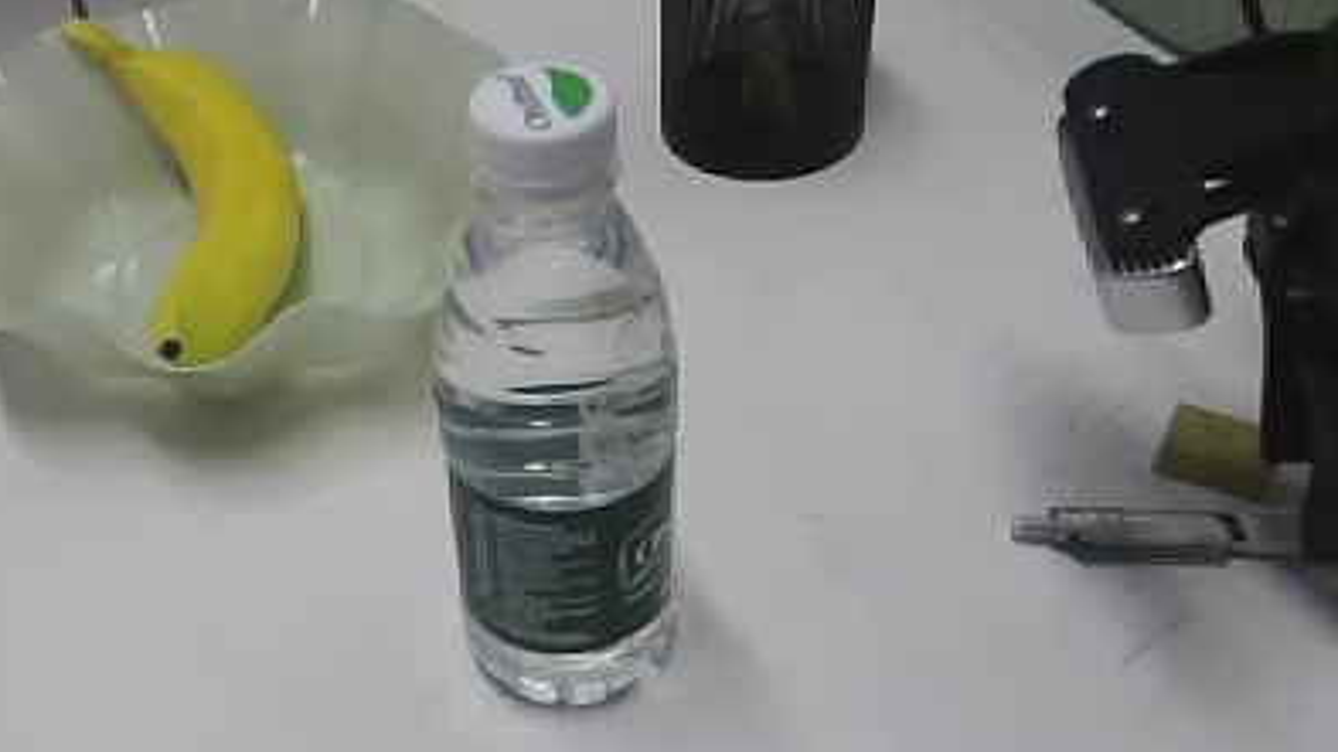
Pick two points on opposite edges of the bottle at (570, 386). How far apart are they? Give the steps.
Real span ≈ 5.5 cm
Endpoints: (437, 386), (675, 386)
Span in the image = 675 - 437 = 238 px
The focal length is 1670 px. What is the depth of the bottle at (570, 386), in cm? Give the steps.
Distance from the camera = focal length * real span / span in the image = 1670 * 5.5 / 238 = 38.6 cm
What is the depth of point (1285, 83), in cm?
37.9
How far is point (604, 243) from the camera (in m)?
0.364
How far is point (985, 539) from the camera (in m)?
0.488
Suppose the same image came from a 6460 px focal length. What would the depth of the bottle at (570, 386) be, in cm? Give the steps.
Distance from the camera = focal length * real span / span in the image = 6460 * 5.5 / 238 = 149.3 cm
